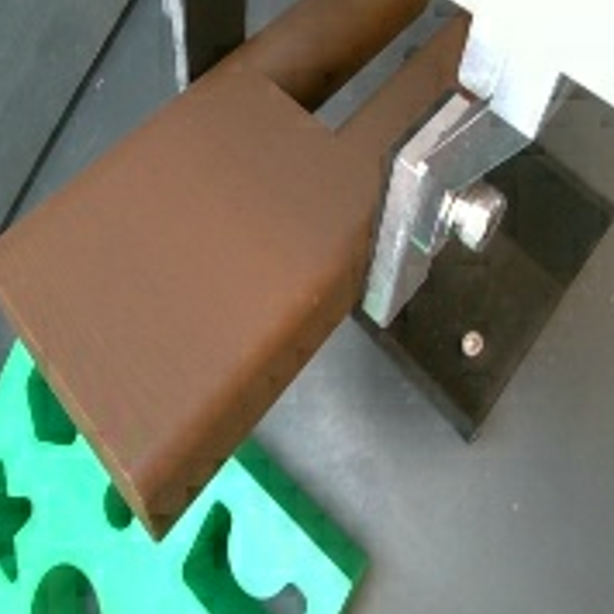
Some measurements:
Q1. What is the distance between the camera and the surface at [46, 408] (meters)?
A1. 0.333 meters

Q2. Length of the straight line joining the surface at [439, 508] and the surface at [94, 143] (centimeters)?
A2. 30.2 centimeters

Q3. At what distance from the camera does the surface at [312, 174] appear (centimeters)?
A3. 13.6 centimeters

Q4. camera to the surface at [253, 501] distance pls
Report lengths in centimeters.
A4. 27.4 centimeters

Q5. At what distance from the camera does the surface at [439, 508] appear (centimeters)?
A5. 29.7 centimeters

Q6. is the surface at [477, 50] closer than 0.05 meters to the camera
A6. No

